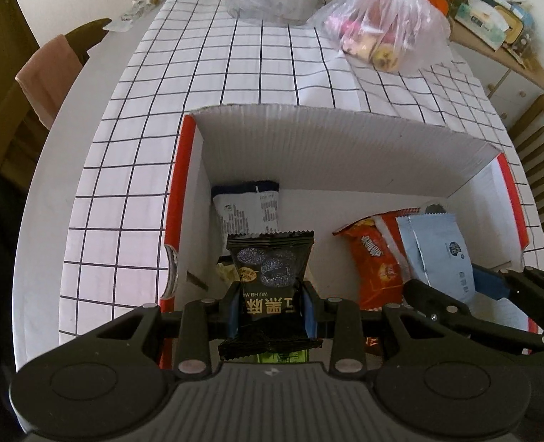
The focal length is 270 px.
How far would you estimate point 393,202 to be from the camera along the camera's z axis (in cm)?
25.9

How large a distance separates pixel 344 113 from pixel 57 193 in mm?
324

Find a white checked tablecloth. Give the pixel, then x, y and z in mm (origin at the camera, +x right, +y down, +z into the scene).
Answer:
(238, 66), at (-46, -217, 327)

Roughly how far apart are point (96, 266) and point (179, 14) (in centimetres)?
47.4

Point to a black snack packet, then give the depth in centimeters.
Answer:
(270,268), 13.6 centimeters

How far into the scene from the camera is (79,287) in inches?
8.35

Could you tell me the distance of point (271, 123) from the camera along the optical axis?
17.5cm

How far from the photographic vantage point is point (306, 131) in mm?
184

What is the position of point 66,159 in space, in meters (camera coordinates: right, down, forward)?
(-0.268, -0.081, 0.264)

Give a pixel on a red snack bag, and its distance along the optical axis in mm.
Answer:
[375, 258], 189 mm

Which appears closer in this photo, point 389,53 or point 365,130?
point 365,130

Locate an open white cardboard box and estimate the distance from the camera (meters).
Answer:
(331, 144), 0.195 meters

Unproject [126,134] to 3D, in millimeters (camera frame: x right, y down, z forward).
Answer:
(-177, -106, 277)

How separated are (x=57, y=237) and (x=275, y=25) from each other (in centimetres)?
46.3

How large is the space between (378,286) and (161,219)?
0.657ft

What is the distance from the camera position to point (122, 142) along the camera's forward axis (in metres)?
0.272

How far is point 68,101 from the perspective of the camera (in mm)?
303

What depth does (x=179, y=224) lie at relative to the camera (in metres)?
0.140

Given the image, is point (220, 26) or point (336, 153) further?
point (220, 26)

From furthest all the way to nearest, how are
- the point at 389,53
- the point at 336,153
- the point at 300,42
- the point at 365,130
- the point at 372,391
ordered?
the point at 300,42 > the point at 389,53 > the point at 336,153 > the point at 365,130 > the point at 372,391

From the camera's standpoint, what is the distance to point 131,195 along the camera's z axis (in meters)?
0.249
